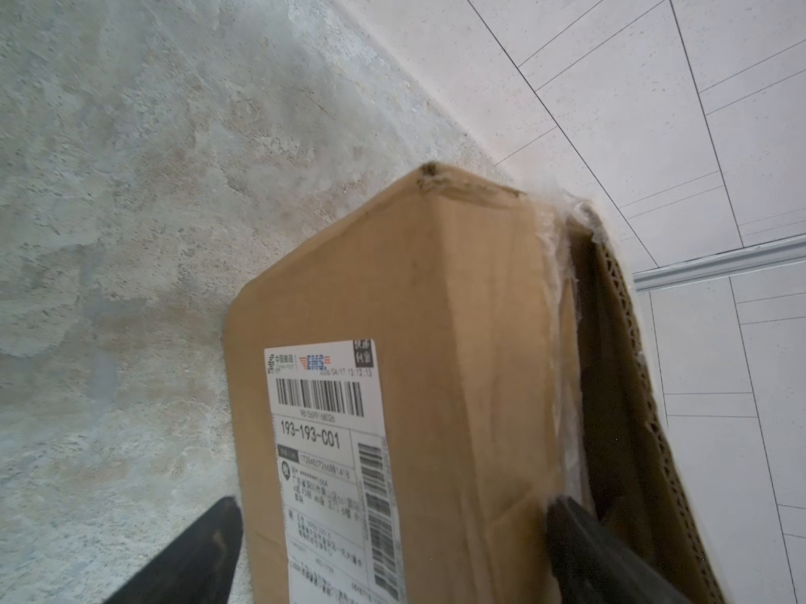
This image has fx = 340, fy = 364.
What's the sideways direction that gets the gripper in line with the white label seen at (325, 388)? Return JSON.

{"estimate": "left"}

Should the gripper move to the right or to the left in order to pull away from the box seen at (441, 381)? Return JSON.

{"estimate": "left"}

Is advancing the gripper 0.02m enough to take its fingertips past the white label seen at (325, 388)? Return JSON.

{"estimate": false}

